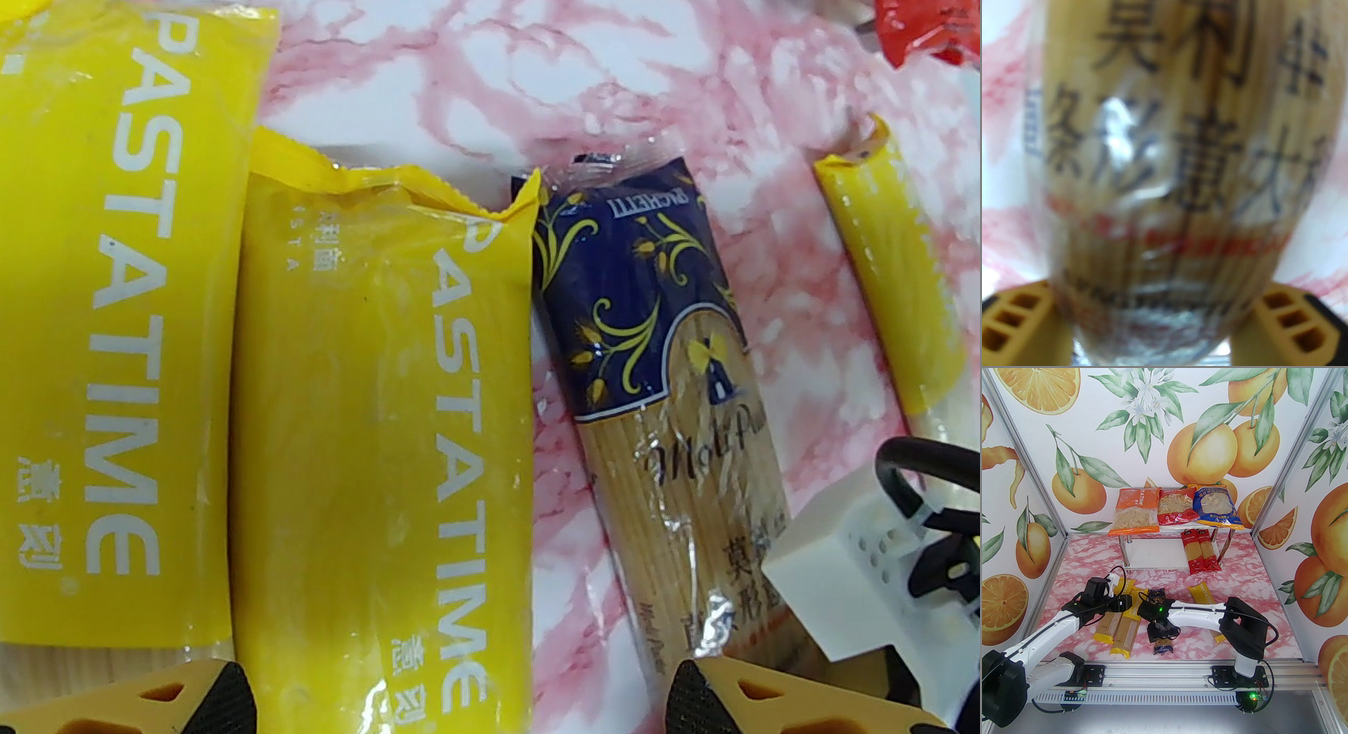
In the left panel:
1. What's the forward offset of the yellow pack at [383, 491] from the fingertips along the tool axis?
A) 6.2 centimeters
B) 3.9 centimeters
A) 6.2 centimeters
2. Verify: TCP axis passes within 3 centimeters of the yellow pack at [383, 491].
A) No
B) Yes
B) Yes
